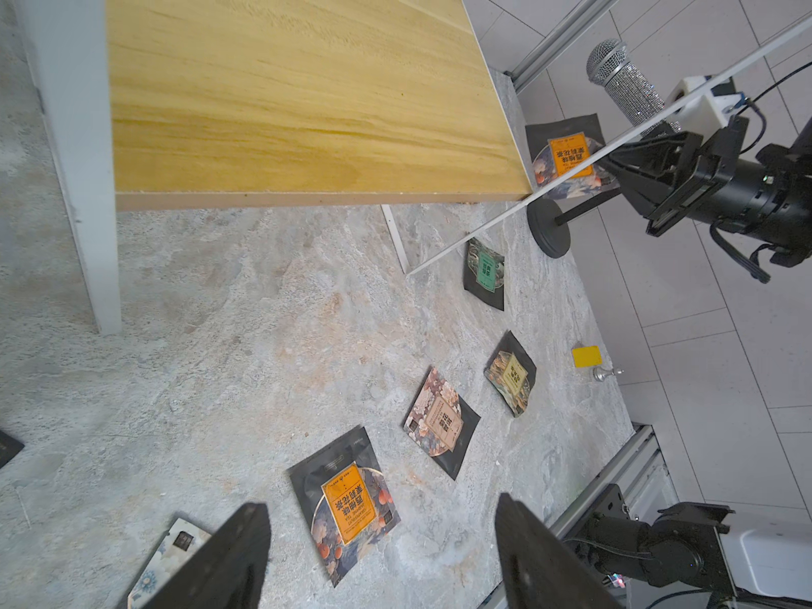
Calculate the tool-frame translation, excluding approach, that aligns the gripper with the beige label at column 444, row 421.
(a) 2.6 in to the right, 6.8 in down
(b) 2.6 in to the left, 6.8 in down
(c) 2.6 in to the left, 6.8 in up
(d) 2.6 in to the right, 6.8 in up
a
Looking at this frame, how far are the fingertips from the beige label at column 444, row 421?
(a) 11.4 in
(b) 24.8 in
a
